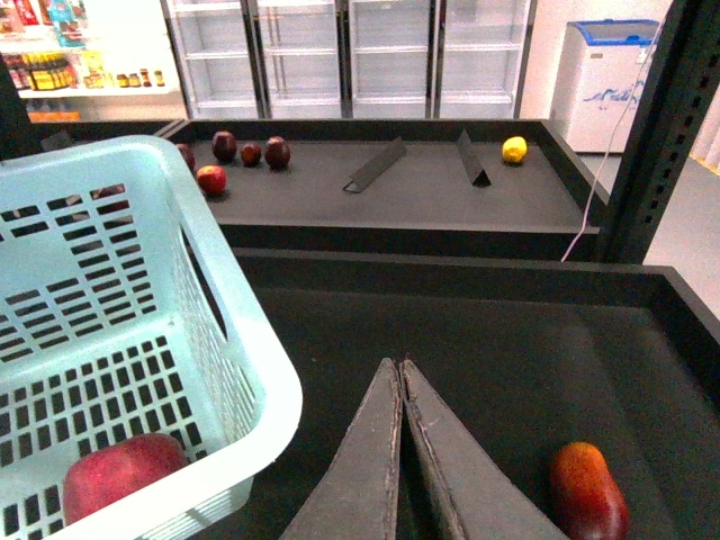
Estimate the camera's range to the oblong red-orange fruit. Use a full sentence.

The estimated depth of the oblong red-orange fruit from the camera is 44.7 centimeters.

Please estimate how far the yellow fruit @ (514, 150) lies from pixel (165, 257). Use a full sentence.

The vector from the yellow fruit @ (514, 150) to pixel (165, 257) has a length of 109.3 centimeters.

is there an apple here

Yes.

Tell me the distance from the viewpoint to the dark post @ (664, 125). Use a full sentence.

The camera is separated from the dark post @ (664, 125) by 62.6 centimeters.

